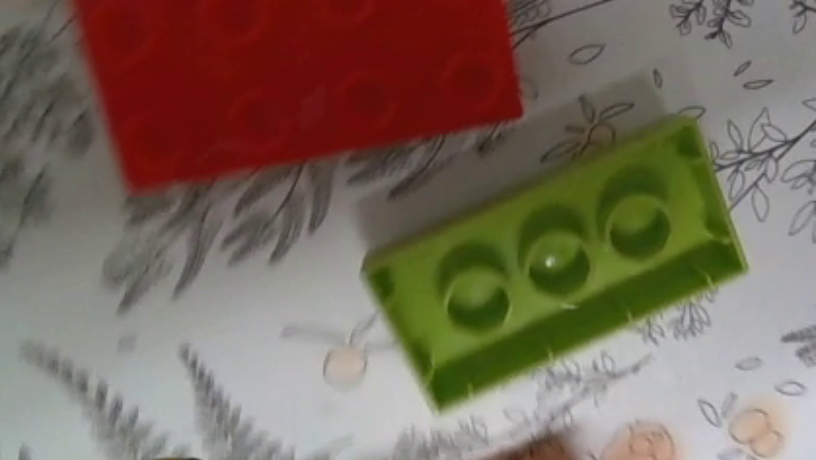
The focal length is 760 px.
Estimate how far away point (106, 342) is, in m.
0.141
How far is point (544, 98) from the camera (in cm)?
14.1
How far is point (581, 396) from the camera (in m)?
0.157
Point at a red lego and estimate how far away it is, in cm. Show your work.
Location: (351, 45)
Edge pixels: (99, 91), (505, 13)
Span in pixels = sqrt((505 - 99)**2 + (91 - 13)**2) = 413 px
True span ~ 6.2 cm
Distance = focal length * true span / span in pixels = 760 * 6.2 / 413 = 11.4 cm
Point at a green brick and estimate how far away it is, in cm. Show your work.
Location: (624, 232)
Edge pixels: (398, 335), (719, 189)
Span in pixels = sqrt((719 - 398)**2 + (335 - 189)**2) = 353 px
True span ~ 6.3 cm
Distance = focal length * true span / span in pixels = 760 * 6.3 / 353 = 13.6 cm
